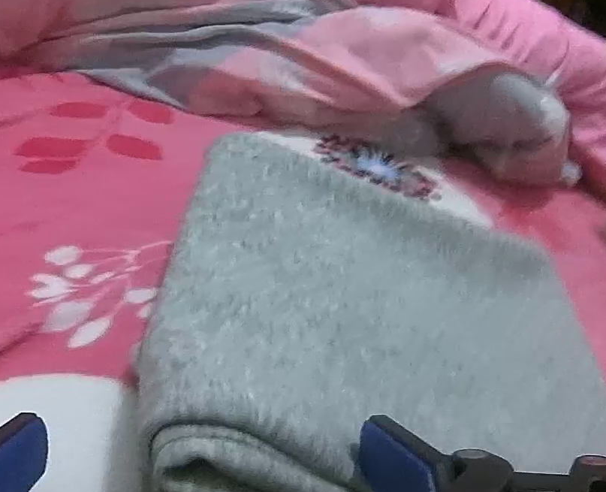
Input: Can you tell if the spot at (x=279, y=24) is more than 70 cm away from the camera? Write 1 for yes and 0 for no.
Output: 0
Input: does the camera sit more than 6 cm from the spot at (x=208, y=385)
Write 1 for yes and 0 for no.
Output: 1
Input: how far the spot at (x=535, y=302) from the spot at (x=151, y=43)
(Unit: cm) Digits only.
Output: 41.1
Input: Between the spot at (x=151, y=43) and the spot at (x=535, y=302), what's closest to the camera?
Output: spot at (x=535, y=302)
